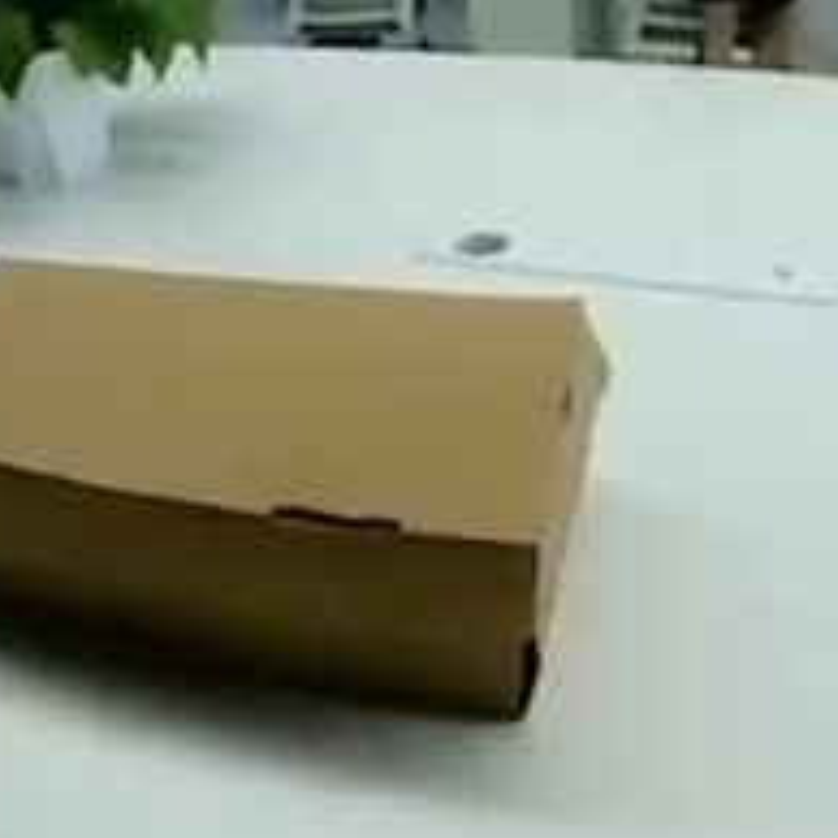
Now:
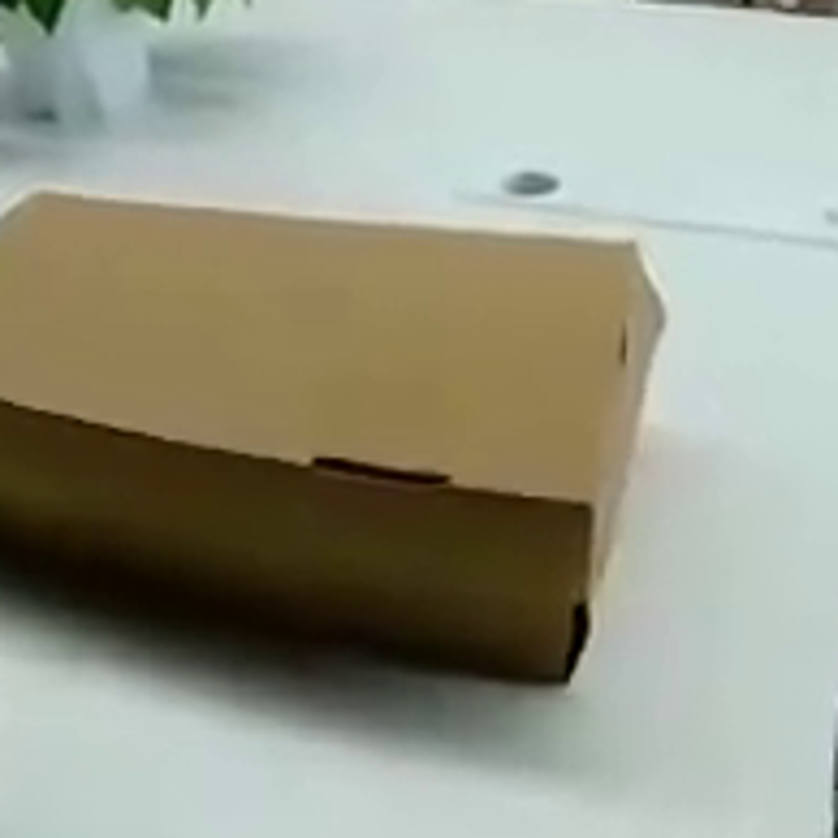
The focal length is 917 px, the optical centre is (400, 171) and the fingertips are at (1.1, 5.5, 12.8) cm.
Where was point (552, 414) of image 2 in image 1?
[500, 465]
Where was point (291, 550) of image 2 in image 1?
[250, 597]
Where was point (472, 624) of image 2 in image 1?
[425, 663]
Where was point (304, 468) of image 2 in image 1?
[263, 517]
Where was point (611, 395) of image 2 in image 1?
[556, 446]
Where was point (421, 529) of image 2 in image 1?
[374, 573]
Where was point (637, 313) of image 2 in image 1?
[582, 368]
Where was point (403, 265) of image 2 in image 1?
[356, 324]
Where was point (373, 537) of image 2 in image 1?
[328, 582]
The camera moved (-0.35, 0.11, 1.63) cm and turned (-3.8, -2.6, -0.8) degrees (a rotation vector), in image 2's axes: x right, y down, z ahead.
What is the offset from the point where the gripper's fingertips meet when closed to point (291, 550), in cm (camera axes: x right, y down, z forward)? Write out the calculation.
Same point in image 1: (250, 597)
Lens distortion: too large to triangulate
Depth by eye: about 27.5 cm
Right of the camera: about -3.5 cm
Down from the camera: about 12.2 cm
From the fingertips = (right, down, depth) - fingertips = (-3.5, 12.2, 27.5) - (1.1, 5.5, 12.8) = (-4.6, 6.7, 14.7) cm
Would closing now pinch that exact spot? no
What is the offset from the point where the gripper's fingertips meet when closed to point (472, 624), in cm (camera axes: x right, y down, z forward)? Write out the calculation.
Same point in image 1: (425, 663)
Lens distortion: too large to triangulate
Depth by eye: about 26.8 cm
Right of the camera: about 2.3 cm
Down from the camera: about 14.5 cm
From the fingertips = (right, down, depth) - fingertips = (2.3, 14.5, 26.8) - (1.1, 5.5, 12.8) = (1.2, 9.0, 14.0) cm
Would closing now pinch that exact spot? no
